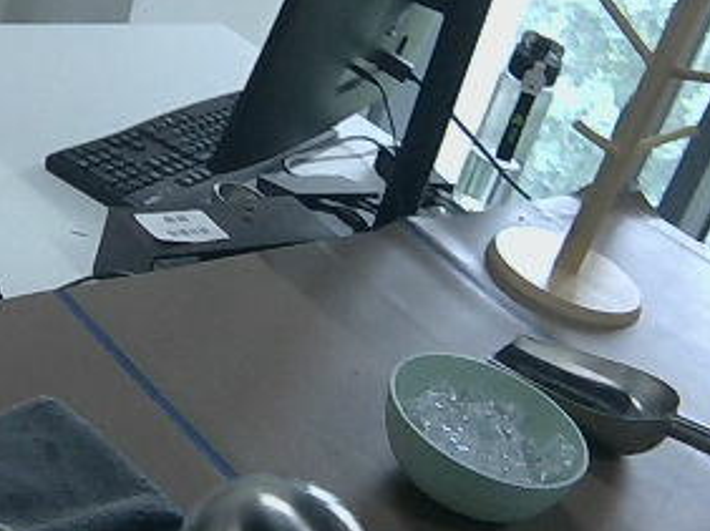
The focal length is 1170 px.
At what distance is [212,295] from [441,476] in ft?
0.846

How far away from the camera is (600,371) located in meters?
0.949

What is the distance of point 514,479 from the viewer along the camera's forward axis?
76.9 cm

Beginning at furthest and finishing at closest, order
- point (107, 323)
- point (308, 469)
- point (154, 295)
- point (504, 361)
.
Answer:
point (504, 361) → point (154, 295) → point (107, 323) → point (308, 469)

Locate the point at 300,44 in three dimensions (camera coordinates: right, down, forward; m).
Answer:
(-0.046, -0.190, 1.000)

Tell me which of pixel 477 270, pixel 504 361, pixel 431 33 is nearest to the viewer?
pixel 504 361

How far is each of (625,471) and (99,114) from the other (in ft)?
2.547

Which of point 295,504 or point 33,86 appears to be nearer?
point 295,504

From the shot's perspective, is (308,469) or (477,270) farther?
(477,270)

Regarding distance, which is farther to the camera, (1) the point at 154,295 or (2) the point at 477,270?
(2) the point at 477,270

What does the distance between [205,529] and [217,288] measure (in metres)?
0.794

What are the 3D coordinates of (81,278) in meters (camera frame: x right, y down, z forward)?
(-0.252, 0.012, 1.067)

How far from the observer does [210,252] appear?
3.463ft

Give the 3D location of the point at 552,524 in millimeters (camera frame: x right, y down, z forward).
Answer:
(129, 171, 813)

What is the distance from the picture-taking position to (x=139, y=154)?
4.240 ft

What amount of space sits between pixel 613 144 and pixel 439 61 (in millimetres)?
195

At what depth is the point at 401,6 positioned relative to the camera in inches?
46.88

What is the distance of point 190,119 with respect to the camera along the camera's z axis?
143.1 cm

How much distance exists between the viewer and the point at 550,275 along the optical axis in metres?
1.128

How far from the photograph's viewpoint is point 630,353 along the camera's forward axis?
1079mm

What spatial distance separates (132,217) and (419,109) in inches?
12.75

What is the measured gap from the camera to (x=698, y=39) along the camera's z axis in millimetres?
1052

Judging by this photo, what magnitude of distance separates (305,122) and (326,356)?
318 millimetres
